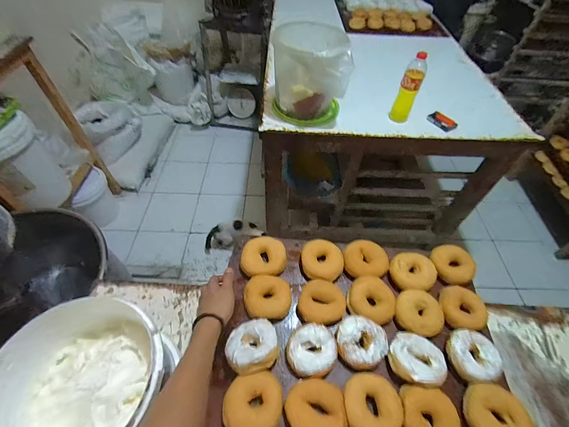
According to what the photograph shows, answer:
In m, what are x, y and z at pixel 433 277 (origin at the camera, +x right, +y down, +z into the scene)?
(0.332, 0.143, 0.631)

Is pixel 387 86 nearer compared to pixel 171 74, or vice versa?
pixel 387 86

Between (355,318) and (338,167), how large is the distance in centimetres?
95.8

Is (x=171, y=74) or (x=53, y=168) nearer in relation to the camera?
(x=53, y=168)

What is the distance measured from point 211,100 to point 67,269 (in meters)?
1.767

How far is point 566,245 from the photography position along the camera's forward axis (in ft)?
5.644

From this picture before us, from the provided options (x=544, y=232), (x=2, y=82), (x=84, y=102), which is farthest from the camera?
(x=84, y=102)

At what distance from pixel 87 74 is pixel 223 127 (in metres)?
1.034

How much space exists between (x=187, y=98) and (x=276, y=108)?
64.93 inches

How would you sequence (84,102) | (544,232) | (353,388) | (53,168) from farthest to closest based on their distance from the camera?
1. (84,102)
2. (544,232)
3. (53,168)
4. (353,388)

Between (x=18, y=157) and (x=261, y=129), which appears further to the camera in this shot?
(x=18, y=157)

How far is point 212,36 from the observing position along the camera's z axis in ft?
7.406

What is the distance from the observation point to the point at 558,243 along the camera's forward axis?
1.804 metres

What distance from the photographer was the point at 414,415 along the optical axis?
48.4 centimetres

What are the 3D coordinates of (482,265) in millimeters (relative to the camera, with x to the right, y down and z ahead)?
(1326, 351, 1893)

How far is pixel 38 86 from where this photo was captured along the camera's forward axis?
1.325 metres

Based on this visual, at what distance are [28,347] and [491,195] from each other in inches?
94.77

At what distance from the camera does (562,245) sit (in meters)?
1.766

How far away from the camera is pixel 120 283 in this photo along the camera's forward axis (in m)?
0.649

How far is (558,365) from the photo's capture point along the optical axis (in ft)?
1.883

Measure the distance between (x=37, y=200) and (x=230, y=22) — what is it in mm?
1768

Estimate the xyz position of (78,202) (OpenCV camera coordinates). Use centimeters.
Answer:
(-116.9, -6.1, 159.9)

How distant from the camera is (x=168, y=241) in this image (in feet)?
5.623
